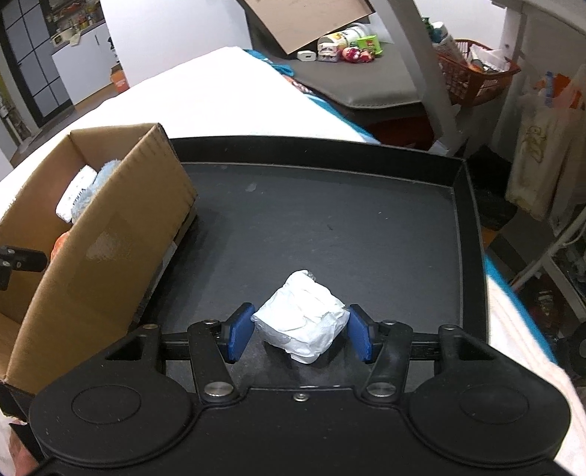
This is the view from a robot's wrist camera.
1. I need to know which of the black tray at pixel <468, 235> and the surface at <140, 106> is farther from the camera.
The surface at <140, 106>.
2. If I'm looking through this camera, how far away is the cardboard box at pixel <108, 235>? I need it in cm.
Depth: 14.2 centimetres.
